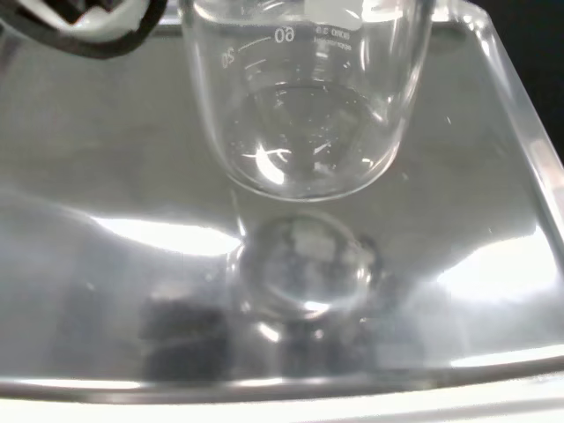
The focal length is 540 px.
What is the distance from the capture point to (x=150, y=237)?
23.8 centimetres

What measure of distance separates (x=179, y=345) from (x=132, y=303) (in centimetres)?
2.8

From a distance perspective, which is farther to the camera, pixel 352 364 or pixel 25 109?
pixel 25 109

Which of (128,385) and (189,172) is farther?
(189,172)

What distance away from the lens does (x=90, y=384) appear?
0.650ft

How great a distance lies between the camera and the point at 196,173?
262mm

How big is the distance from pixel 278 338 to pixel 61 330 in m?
0.084

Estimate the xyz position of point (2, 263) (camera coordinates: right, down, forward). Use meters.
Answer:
(-0.119, 0.021, 0.230)

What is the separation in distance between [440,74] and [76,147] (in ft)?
0.668

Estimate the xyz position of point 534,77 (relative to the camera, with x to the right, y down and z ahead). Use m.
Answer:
(0.145, -0.078, 0.315)

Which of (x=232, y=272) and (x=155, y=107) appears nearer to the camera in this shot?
(x=232, y=272)

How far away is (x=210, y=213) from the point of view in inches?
9.71

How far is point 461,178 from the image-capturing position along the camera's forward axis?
0.263 m

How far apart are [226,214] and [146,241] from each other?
0.121ft

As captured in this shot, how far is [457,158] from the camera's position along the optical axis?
0.271 meters

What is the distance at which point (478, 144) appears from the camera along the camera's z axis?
278 millimetres

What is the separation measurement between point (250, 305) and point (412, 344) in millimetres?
65

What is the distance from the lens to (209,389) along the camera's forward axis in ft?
0.647

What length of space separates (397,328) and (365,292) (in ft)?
0.064

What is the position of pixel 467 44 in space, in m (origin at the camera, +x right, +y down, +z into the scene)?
(0.111, -0.102, 0.331)

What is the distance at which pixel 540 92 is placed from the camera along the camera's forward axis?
0.307 meters
